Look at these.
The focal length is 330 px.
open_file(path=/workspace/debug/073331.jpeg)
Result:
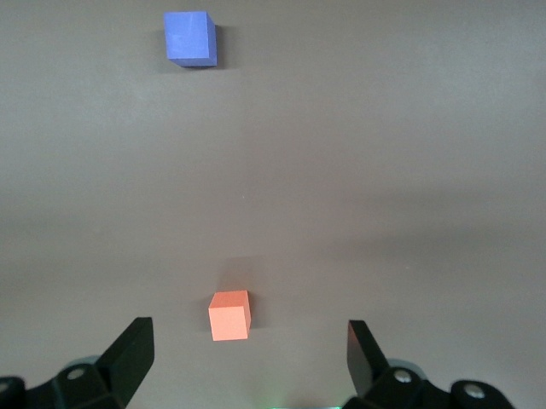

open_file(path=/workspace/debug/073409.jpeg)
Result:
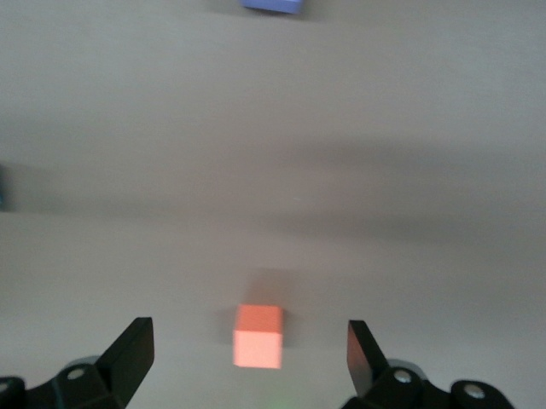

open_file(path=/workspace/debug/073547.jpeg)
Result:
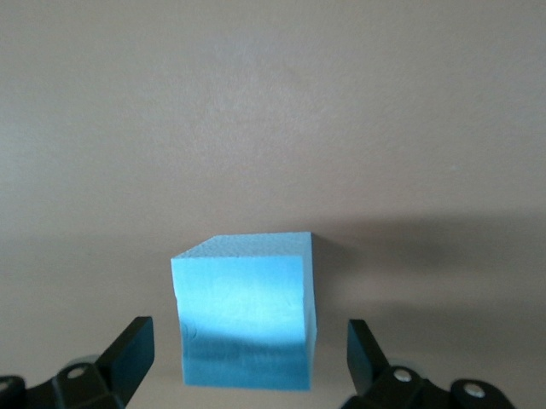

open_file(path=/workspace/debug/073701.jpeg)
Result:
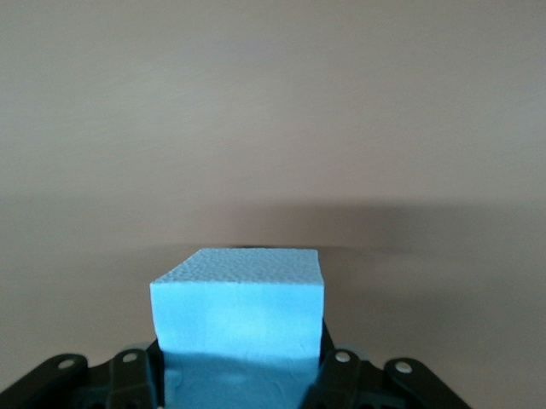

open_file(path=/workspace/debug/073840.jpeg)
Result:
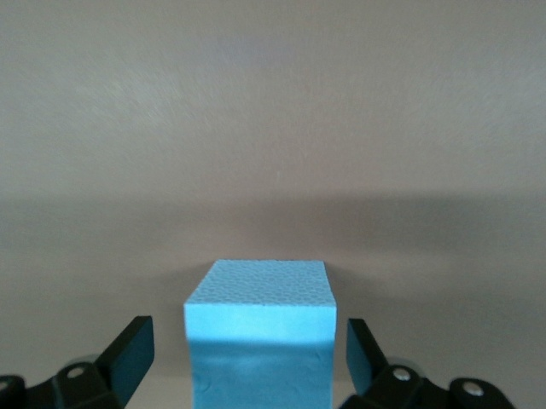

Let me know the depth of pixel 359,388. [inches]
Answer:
about 5.0 in
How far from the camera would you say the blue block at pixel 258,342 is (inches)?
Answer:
about 5.2 in
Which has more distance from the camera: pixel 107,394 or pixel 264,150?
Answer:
pixel 264,150
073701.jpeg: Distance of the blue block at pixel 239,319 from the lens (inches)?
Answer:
about 4.2 in
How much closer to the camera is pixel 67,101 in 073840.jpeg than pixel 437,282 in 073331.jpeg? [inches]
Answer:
16.7 in
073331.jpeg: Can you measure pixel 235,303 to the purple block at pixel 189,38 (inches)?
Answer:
about 16.6 in
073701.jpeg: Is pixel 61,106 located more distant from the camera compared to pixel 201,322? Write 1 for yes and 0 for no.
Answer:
1
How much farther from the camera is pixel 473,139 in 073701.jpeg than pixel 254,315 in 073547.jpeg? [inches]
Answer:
2.2 in
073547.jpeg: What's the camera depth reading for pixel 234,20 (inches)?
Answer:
about 7.5 in
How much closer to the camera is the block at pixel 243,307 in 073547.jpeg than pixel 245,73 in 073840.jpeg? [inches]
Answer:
1.5 in
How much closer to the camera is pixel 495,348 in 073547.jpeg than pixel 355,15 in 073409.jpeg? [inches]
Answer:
6.9 in
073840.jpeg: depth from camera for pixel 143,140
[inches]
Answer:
about 7.1 in
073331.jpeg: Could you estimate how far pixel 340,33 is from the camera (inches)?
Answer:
about 20.0 in
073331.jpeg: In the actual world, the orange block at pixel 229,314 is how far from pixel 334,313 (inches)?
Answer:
about 7.8 in
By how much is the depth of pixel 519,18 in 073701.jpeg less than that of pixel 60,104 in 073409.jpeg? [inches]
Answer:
8.5 in
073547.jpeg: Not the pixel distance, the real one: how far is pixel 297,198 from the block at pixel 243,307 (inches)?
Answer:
about 3.2 in
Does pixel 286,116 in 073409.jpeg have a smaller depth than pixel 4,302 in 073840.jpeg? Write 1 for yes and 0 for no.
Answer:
0
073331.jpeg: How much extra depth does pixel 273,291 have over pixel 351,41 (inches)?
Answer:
about 4.0 in
